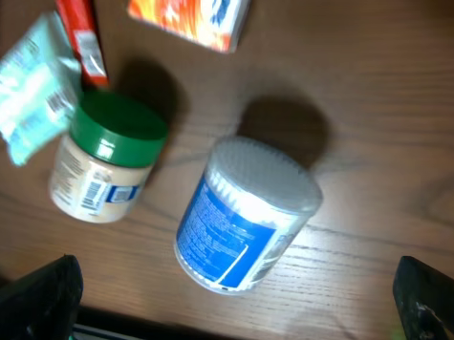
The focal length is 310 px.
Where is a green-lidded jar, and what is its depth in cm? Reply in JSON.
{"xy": [113, 142], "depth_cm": 20.2}
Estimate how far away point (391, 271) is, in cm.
24.8
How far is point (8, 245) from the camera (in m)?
0.367
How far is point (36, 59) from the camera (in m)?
0.237
